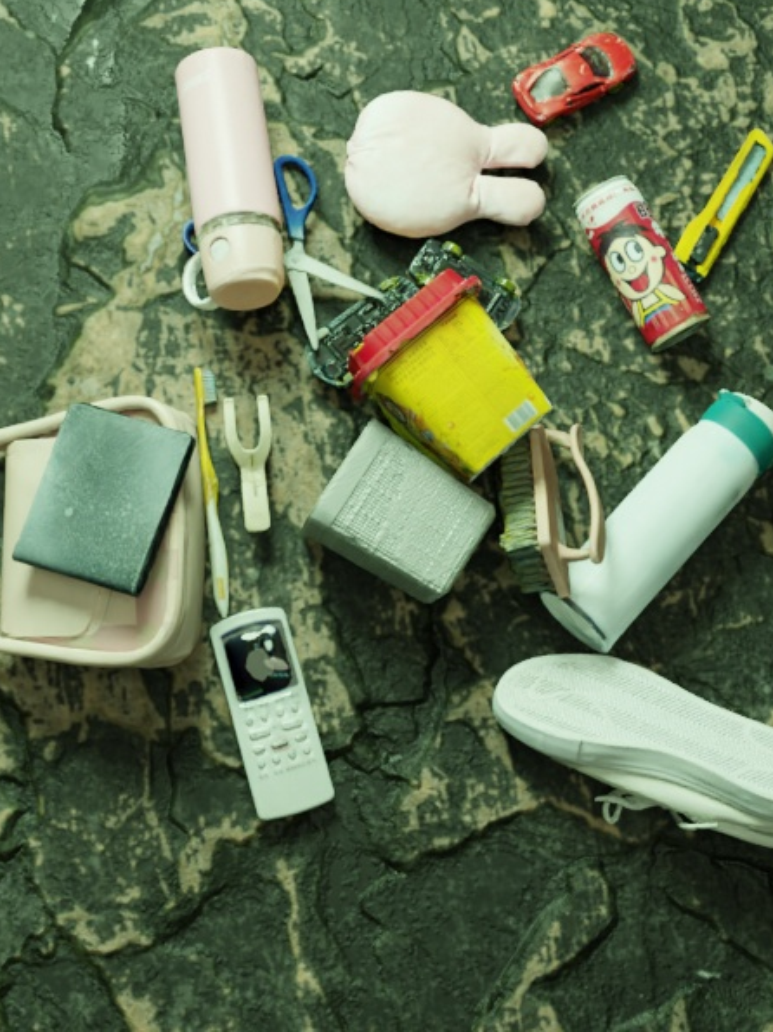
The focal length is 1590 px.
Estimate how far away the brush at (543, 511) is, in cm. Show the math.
Edges: (555, 429), (555, 595)
Physical size parallel to the image plane ≈ 12.2 cm
Size in the image = 595 − 429 = 166 px
Distance from the camera = focal length × physical size / size in the image = 1590 × 12.2 / 166 = 116.9 cm
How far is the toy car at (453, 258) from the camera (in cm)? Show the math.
Edges: (416, 254), (521, 310)
Physical size parallel to the image plane ≈ 9.3 cm
Size in the image = √((521 − 416)² + (310 − 254)²) = 119 px
Distance from the camera = focal length × physical size / size in the image = 1590 × 9.3 / 119 = 124.3 cm
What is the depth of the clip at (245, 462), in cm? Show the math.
Edges: (255, 395), (267, 530)
Physical size parallel to the image plane ≈ 10.0 cm
Size in the image = √((267 − 255)² + (530 − 395)²) = 136 px
Distance from the camera = focal length × physical size / size in the image = 1590 × 10.0 / 136 = 116.9 cm
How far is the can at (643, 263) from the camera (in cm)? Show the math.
Edges: (595, 185), (684, 337)
Physical size parallel to the image plane ≈ 13.8 cm
Size in the image = √((684 − 595)² + (337 − 185)²) = 176 px
Distance from the camera = focal length × physical size / size in the image = 1590 × 13.8 / 176 = 124.7 cm
